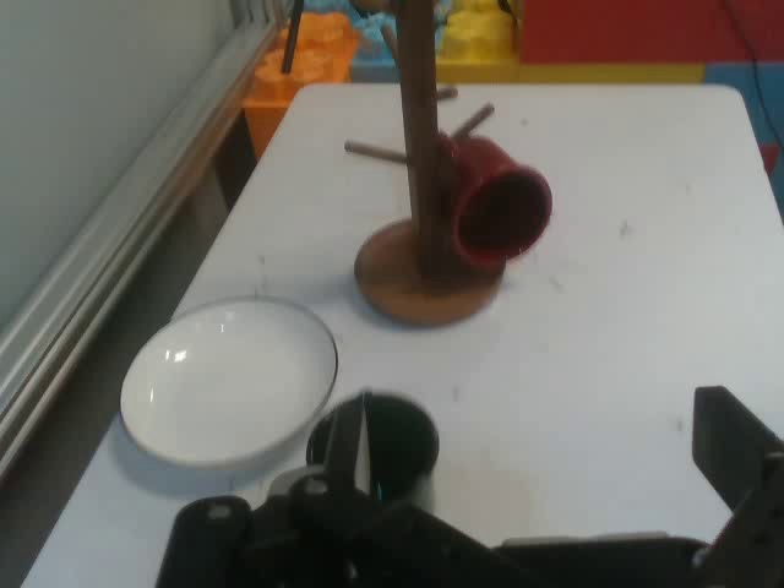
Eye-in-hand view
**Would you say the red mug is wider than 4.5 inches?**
No.

